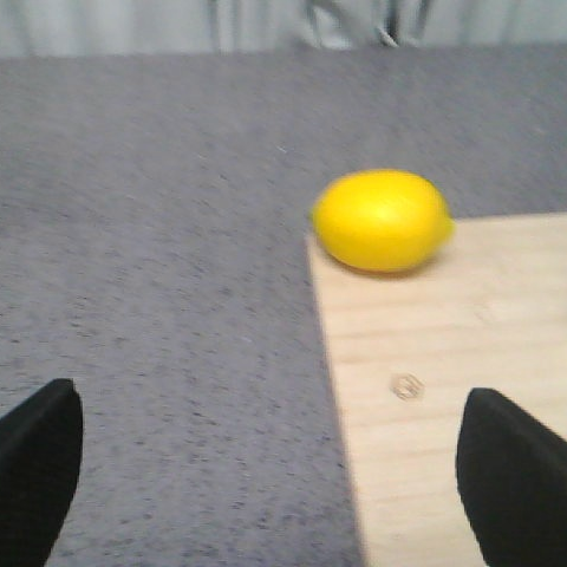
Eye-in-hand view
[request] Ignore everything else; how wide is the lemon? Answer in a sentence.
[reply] The real width of the lemon is roughly 0.088 metres.
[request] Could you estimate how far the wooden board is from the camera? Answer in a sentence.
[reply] The distance from the camera to the wooden board is 0.349 metres.
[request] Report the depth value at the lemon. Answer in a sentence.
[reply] Along the camera's viewing axis, the lemon is 0.351 metres out.
